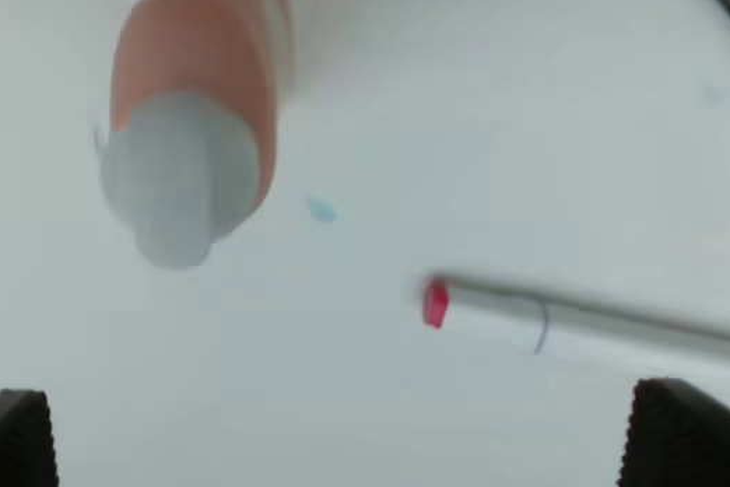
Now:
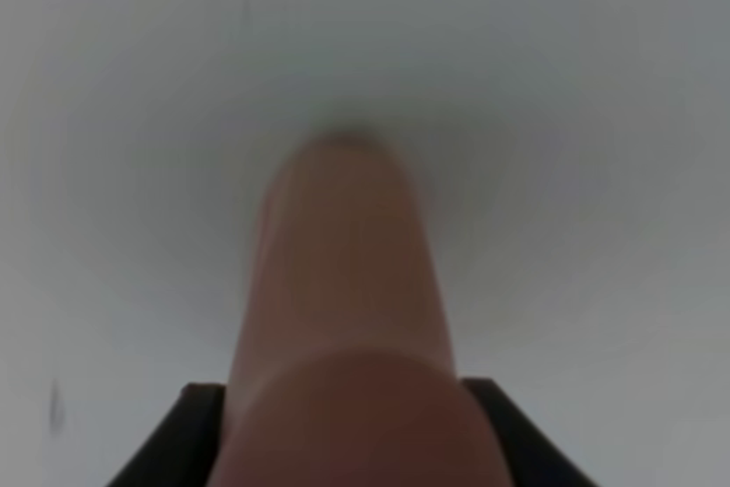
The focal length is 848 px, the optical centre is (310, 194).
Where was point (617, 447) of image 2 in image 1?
[487, 148]
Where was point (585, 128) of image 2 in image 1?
out of view
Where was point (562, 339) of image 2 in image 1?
[437, 73]
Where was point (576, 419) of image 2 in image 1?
[456, 130]
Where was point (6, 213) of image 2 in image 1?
[61, 23]
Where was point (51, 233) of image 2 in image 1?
[91, 34]
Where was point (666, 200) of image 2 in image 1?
out of view
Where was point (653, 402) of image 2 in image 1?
[506, 112]
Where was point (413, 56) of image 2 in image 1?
out of view
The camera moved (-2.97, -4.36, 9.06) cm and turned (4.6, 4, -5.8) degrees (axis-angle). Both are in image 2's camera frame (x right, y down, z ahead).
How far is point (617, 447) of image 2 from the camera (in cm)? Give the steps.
In image 1: (487, 148)
Lens distortion: small
Without the rotation = (487, 148) rotated by (-4.6, -4, 5.8) degrees = (426, 231)
Parallax in y = 231 - 447 = -216 px
Pixels from centre = 231 - 194 = 37 px
Depth = (focal length * move down - pixels from centre * move ahead) / parallax = (848 * (-4.36) - 37 * 9.06) / (-216) = (-3697.28 - 335.22) / (-216) = -4032.5 / (-216) = 18.7 cm
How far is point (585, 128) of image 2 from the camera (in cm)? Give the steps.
In image 1: out of view, so can't triangulate
Depth ≈ 16.5 cm
